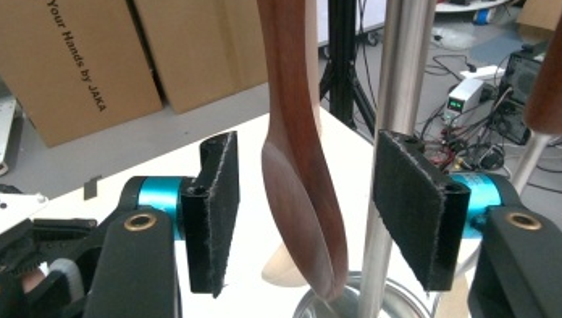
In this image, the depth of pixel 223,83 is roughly 1.96 m.
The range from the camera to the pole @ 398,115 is 0.16 m.
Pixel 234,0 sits 1.74 m from the camera.
